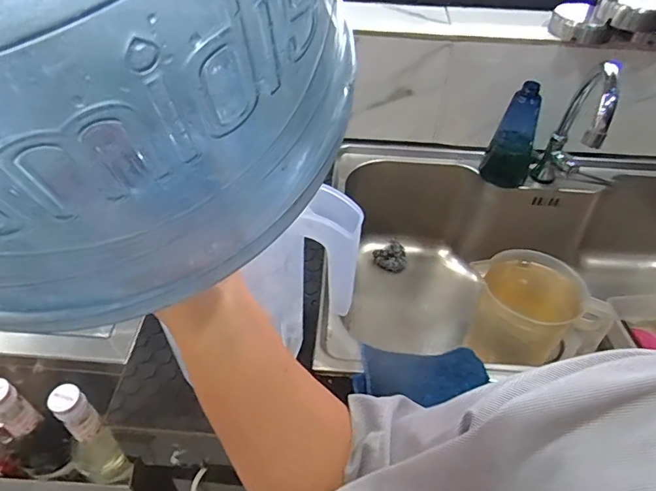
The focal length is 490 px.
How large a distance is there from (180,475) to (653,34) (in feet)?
3.227

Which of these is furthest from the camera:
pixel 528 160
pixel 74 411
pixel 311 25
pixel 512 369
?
pixel 528 160

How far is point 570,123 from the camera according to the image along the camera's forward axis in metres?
0.829

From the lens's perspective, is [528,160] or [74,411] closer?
[74,411]

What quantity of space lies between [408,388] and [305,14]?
0.487 metres

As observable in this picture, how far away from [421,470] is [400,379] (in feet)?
0.988

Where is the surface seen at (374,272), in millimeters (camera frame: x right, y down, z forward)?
(95, 55, 999)

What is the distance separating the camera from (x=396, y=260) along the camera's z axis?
101.3 centimetres

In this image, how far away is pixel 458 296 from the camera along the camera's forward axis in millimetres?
1002

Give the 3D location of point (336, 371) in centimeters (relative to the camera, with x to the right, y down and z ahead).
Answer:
(1.1, 15.2, 59.5)

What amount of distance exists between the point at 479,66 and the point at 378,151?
225 millimetres

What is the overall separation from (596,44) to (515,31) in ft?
0.467

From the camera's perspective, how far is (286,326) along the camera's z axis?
0.585 meters

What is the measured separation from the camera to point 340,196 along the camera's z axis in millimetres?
416

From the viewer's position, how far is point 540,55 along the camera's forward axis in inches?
32.24

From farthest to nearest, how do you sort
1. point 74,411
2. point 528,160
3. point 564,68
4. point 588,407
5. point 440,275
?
point 440,275 > point 528,160 > point 564,68 > point 74,411 > point 588,407

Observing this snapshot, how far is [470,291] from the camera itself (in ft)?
3.300

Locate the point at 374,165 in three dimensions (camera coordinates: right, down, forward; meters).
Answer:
(0.087, -0.151, 0.930)

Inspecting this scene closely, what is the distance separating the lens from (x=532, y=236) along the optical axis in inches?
39.79

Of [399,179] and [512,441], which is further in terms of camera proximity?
[399,179]

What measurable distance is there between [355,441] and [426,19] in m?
0.774

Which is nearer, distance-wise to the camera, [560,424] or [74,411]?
[560,424]

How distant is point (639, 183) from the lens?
958 millimetres
